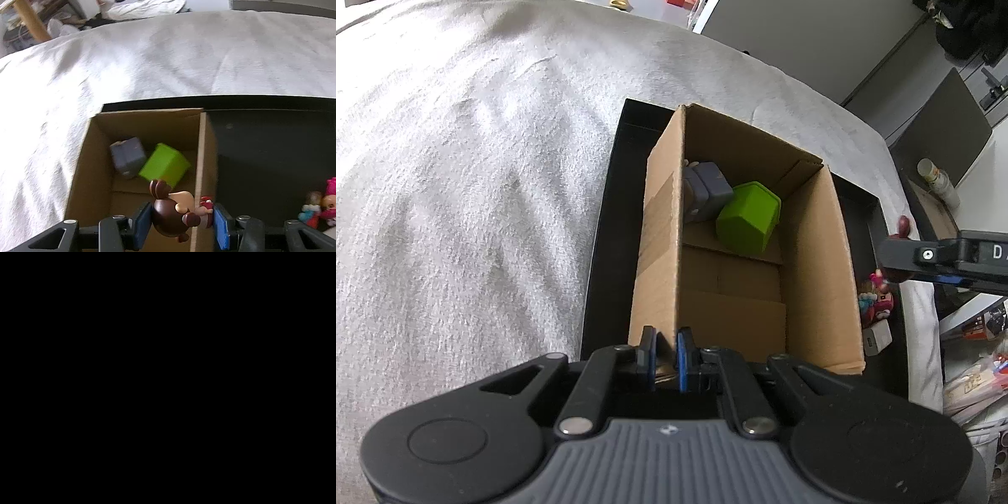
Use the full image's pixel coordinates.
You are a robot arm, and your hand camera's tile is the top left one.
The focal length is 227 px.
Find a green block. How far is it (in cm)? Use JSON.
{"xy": [164, 165], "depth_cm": 26.9}
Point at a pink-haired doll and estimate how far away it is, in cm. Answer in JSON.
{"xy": [333, 201], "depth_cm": 23.6}
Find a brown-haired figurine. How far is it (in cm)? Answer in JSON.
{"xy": [176, 214], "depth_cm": 11.8}
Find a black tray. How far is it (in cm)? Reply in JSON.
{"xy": [281, 135], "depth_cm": 31.7}
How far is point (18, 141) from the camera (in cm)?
44.4
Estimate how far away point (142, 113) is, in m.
0.262
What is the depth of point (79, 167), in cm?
25.3
